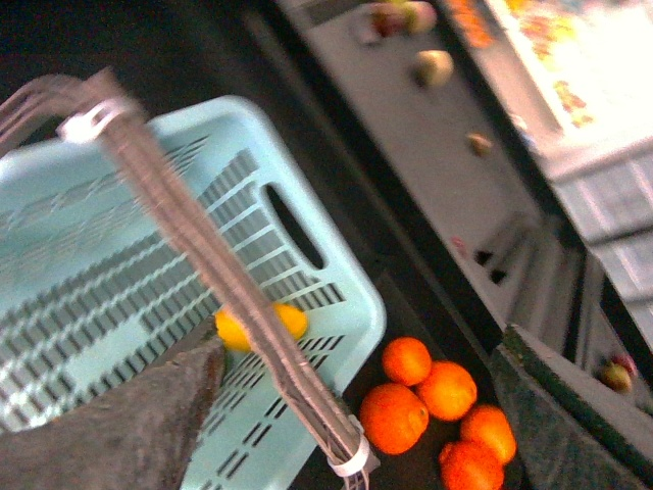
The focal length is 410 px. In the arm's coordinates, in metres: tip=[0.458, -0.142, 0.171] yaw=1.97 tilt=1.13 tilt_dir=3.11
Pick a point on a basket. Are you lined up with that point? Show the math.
Basket: pixel (306, 306)
Where the gripper would land if lowered straight down: (36, 405)
Gap right in the image ≈ 0.232 m
Gap up in the image ≈ 0.123 m
Image right, in the arm's axes = (cos(yaw), sin(yaw)) = (cos(1.97), sin(1.97)) = (-0.389, 0.921)
Image up, in the arm's axes = (-sin(yaw), cos(yaw)) = (-0.921, -0.389)
Move = gap right * image right + gap up * image up = 0.232 * (-0.389, 0.921) + 0.123 * (-0.921, -0.389) = (-0.204, 0.166) m
Goal = tip + move = (0.458, -0.142) + (-0.204, 0.166) = (0.254, 0.024) m
Distance to move = sqrt((-0.204)^2 + 0.166^2) = 0.263 m
Lined up (within 0.02 m)? 0.263 >= 0.02, so no
